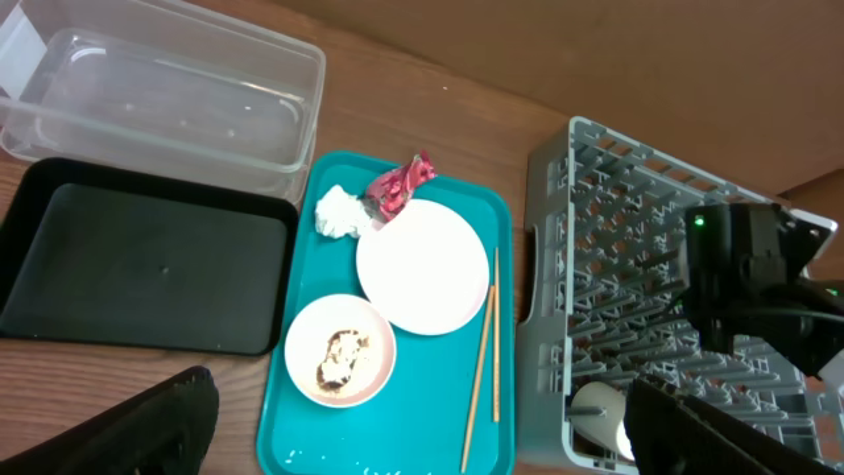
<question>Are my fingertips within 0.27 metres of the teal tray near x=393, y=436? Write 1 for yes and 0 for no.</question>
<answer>0</answer>
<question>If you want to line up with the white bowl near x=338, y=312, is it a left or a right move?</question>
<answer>left</answer>
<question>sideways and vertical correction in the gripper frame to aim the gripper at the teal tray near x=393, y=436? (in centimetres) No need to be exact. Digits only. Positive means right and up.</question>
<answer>[-3, -35]</answer>
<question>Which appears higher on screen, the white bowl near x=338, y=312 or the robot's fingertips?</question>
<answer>the white bowl near x=338, y=312</answer>
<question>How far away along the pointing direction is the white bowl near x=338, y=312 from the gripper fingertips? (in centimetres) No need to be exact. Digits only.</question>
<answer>33</answer>
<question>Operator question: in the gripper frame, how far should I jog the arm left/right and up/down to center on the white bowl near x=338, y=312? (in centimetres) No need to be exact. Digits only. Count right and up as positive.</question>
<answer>[-10, -22]</answer>
